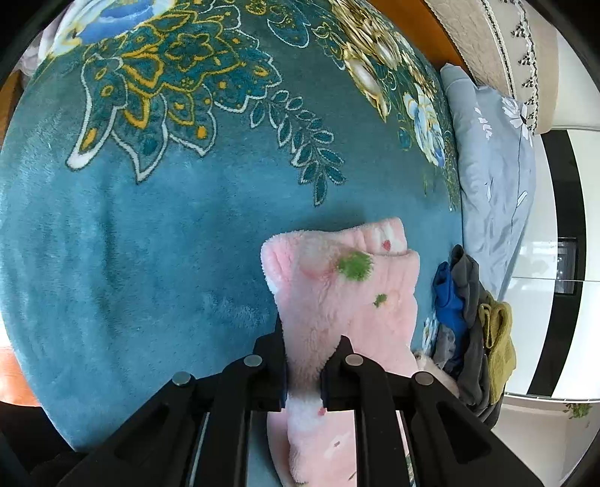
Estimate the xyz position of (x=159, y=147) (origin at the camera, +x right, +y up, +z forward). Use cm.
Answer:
(-7.5, 5.9, 9.8)

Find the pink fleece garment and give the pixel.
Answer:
[338,292]

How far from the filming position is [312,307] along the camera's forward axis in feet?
0.332

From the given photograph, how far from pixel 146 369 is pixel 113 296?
1.76 inches

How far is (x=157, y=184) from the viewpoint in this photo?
100mm

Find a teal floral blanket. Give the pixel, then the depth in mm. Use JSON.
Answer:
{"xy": [158, 240], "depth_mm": 103}

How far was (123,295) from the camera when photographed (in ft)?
0.300

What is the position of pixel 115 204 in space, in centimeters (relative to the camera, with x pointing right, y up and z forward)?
(-9.2, 2.7, 8.7)

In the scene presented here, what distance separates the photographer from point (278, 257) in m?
0.114

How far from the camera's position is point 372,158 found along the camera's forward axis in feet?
0.725

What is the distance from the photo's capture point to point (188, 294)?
0.114 meters

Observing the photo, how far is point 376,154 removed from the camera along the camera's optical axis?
0.227 meters

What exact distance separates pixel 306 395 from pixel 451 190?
53.0 centimetres

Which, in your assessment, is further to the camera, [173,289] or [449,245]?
[449,245]

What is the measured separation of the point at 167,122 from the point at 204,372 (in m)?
0.147

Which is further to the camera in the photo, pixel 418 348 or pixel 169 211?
pixel 418 348

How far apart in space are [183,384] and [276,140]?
15.2cm

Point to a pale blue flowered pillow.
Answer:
(495, 180)

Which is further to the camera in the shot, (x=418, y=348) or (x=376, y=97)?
(x=418, y=348)

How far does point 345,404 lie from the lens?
0.068 meters
